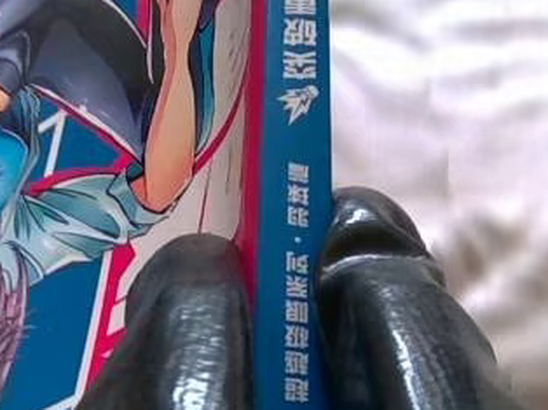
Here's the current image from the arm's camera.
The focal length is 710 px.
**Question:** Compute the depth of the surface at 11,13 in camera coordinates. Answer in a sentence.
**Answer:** I'd say 20.4 cm.

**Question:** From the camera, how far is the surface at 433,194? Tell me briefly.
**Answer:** 16.6 cm or so.

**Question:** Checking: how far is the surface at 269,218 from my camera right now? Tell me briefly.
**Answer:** Around 9.2 cm.

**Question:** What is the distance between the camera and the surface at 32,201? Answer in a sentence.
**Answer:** It's roughly 16.2 cm from the lens.

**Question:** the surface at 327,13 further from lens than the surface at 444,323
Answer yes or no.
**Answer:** Yes.

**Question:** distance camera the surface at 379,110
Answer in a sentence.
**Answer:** It's 18.9 cm away.

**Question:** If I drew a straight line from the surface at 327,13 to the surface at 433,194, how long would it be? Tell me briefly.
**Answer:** 6.2 cm or so.

